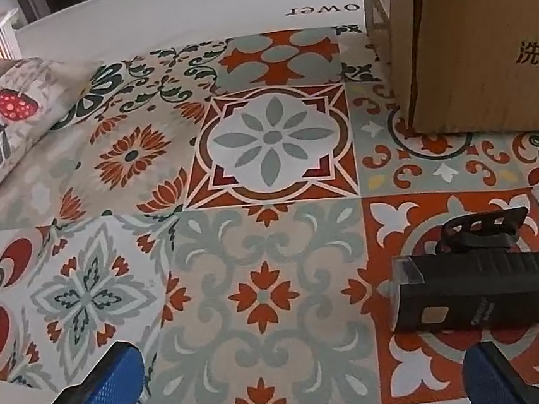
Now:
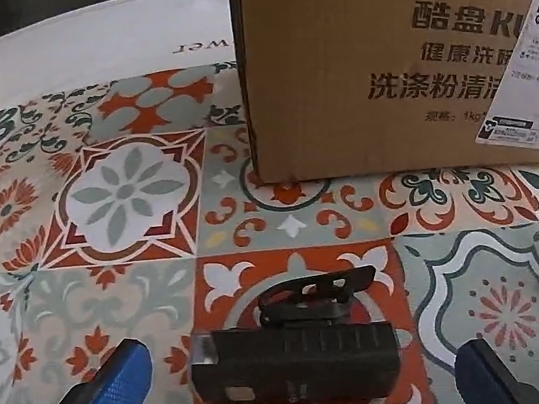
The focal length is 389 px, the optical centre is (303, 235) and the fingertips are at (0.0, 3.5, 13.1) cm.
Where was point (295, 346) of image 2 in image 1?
[486, 267]
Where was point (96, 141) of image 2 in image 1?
[227, 92]
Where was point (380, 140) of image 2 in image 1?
[519, 101]
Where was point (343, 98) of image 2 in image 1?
[497, 61]
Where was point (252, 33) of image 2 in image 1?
out of view
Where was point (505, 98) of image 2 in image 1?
out of view
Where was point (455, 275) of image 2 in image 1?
out of view
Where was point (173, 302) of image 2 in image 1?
[344, 238]
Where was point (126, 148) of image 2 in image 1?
[264, 97]
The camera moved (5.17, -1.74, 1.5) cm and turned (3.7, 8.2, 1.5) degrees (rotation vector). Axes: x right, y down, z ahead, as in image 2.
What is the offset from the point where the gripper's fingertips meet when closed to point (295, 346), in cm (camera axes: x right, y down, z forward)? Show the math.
Same point in image 1: (486, 267)
Lens distortion: too large to triangulate
Depth ≈ 12.5 cm
Right of the camera = (x − centre x) × depth / focal length = (295 − 303) × 12.5 / 389 = -0.3 cm
Down from the camera = (y − centre y) × depth / focal length = (346 − 235) × 12.5 / 389 = 3.6 cm
From the fingertips = (right, down, depth) − fingertips = (-0.3, 3.6, 12.5) − (0.0, 3.5, 13.1) = (-0.3, 0.1, -0.6) cm
Would closing now pinch that exact spot? yes
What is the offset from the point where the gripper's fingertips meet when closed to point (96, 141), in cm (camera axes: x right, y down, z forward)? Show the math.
Same point in image 1: (227, 92)
Lens distortion: too large to triangulate
Depth ≈ 23.8 cm
Right of the camera ≈ -14.4 cm
Down from the camera ≈ -6.5 cm
From the fingertips = (right, down, depth) − fingertips = (-14.4, -6.5, 23.8) − (0.0, 3.5, 13.1) = (-14.4, -10.0, 10.7) cm
Would closing now pinch that exact spot? no
